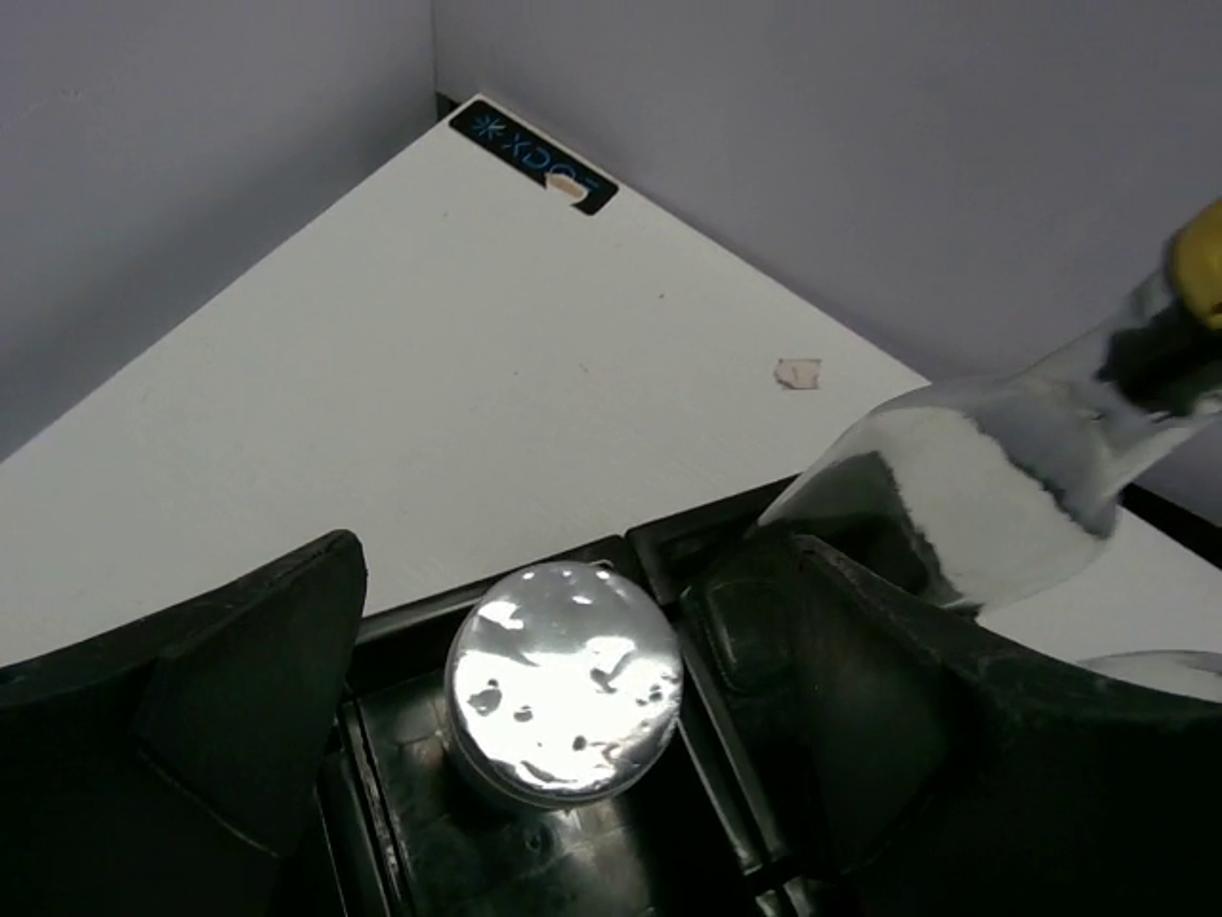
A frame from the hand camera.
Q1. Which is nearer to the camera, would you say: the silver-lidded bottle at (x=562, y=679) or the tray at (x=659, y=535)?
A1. silver-lidded bottle

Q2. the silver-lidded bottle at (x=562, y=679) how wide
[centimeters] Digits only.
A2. 5.7

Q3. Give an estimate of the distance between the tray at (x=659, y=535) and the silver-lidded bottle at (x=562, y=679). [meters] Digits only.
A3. 0.108

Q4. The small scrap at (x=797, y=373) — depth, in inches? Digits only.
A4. 16.8

